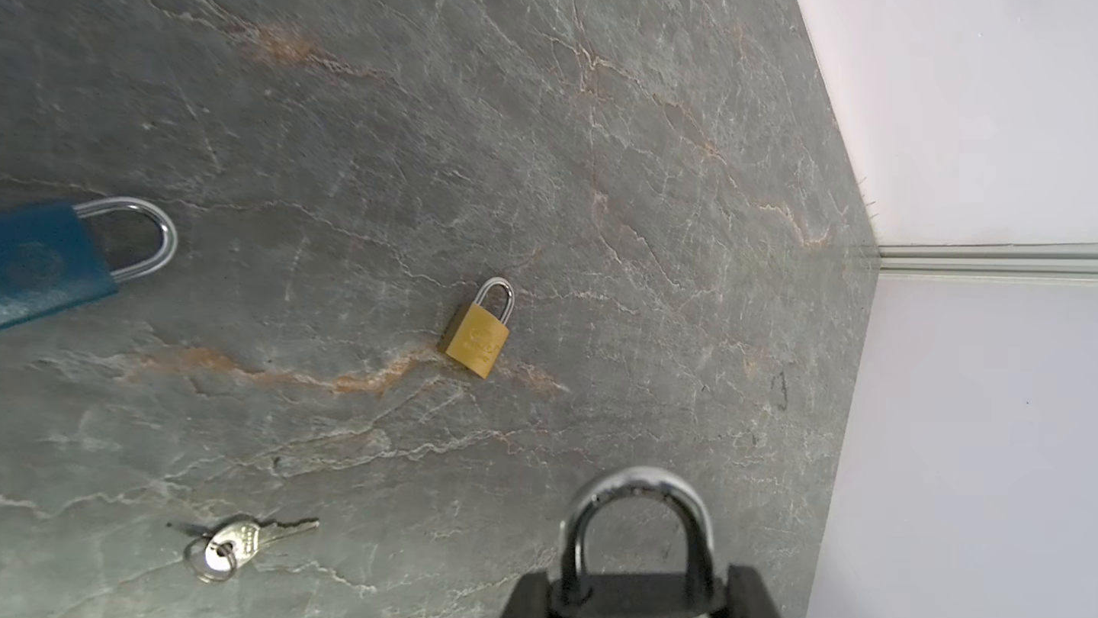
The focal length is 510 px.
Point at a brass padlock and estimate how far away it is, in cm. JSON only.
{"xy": [477, 332], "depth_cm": 22.6}
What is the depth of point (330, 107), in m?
0.185
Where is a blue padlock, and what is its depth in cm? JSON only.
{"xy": [30, 268], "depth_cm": 12.6}
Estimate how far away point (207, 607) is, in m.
0.166
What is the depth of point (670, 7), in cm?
33.2
